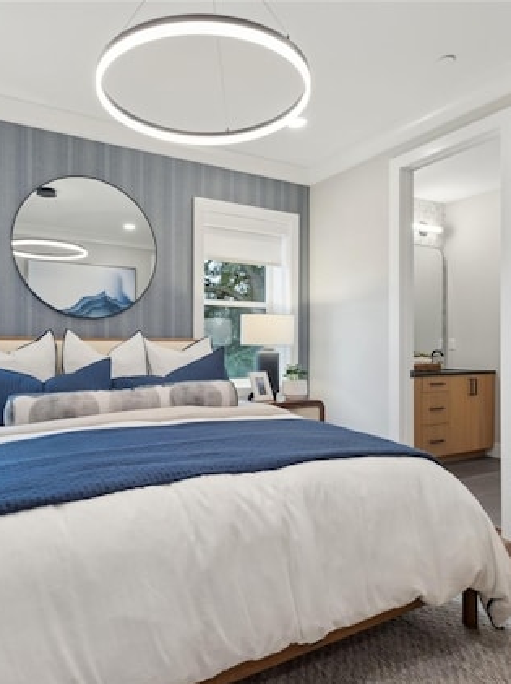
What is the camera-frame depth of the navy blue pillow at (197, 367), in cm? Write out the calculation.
Edges: (164, 377), (227, 369)
Actual size parallel to the image plane ≈ 41.1 cm
Apparent size = √((227 − 164)² + (377 − 369)²) = 64 px
Focal length ≈ 470 px
Distance = focal length × actual size / apparent size = 470 × 41.1 / 64 = 301.8 cm
